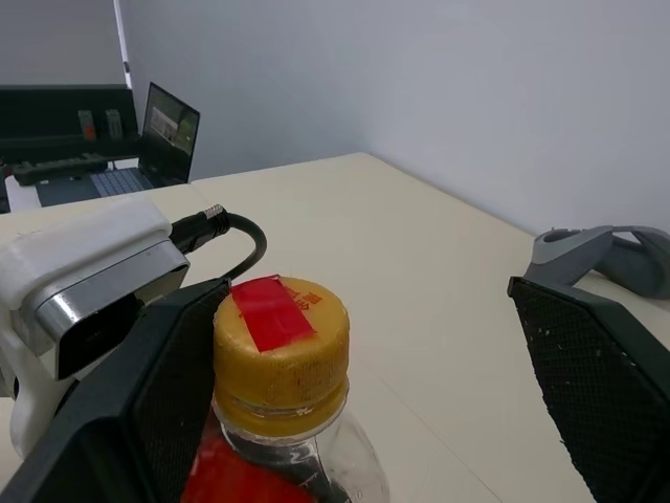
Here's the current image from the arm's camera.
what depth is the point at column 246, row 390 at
8 cm.
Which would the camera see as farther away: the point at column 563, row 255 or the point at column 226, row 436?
The point at column 563, row 255.
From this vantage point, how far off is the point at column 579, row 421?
8 cm.
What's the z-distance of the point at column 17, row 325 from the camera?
11 cm.
